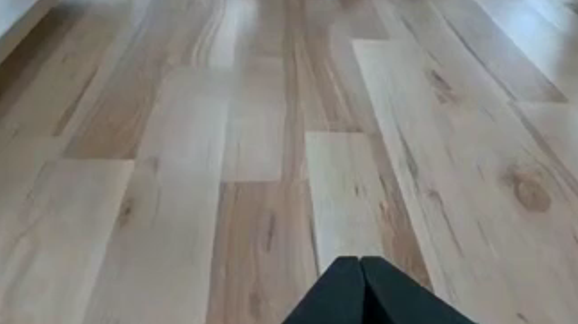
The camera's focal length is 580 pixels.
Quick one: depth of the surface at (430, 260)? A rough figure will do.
Seen from the camera, the surface at (430, 260) lies at a depth of 241 mm.

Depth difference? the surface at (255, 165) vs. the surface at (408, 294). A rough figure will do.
The additional distance from the camera to the surface at (255, 165), beyond the surface at (408, 294), is 213 mm.

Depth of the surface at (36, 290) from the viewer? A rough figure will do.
Relative to the camera, the surface at (36, 290) sits at a depth of 221 mm.

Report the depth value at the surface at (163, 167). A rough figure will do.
The z-distance from the camera to the surface at (163, 167) is 294 mm.

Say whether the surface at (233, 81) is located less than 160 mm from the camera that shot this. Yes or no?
No.

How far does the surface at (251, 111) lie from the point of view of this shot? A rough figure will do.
The scene depth at the surface at (251, 111) is 348 mm.

